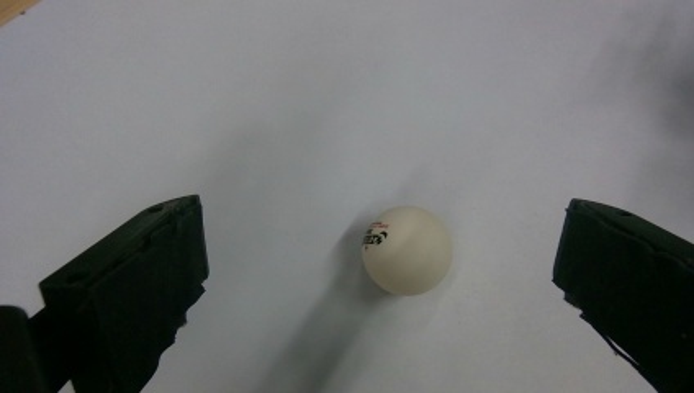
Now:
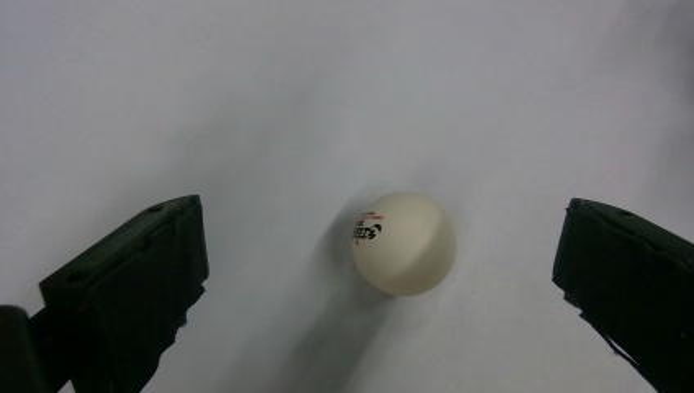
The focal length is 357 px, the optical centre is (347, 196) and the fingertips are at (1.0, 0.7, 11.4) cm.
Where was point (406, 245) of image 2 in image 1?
[408, 249]
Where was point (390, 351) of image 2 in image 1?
[393, 345]
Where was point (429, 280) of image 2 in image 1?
[430, 281]
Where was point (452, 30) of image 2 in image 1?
[450, 61]
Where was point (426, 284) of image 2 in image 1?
[427, 284]
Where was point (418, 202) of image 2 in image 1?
[419, 213]
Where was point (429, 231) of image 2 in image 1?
[429, 238]
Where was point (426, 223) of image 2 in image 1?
[426, 231]
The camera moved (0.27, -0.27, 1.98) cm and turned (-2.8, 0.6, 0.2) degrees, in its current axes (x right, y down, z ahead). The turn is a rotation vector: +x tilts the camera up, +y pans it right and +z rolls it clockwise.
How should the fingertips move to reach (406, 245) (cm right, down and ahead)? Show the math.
In image 1: (408, 249)
Lens distortion: small
With the camera's turn undone = (408, 249) rotated by (2.8, -0.6, -0.2) degrees = (404, 231)
Disparity in y = 231 - 245 = -14 px
Pixels from centre = 231 - 196 = 35 px
Depth = (focal length * move down - pixels from centre * move ahead) / disparity = (357 * (-0.27) - 35 * 1.98) / (-14) = (-96.39 - 69.3) / (-14) = -165.69 / (-14) = 11.8 cm
Right of the camera = (x - centre x) * depth / focal length = (406 - 347) * 11.8 / 357 = 2.0 cm
Down from the camera = (y - centre y) * depth / focal length = (245 - 196) * 11.8 / 357 = 1.6 cm
From the fingertips = (right, down, depth) - fingertips = (2.0, 1.6, 11.8) - (1.0, 0.7, 11.4) = (1.0, 0.9, 0.4) cm
Would the fingertips close on that exact spot? maybe
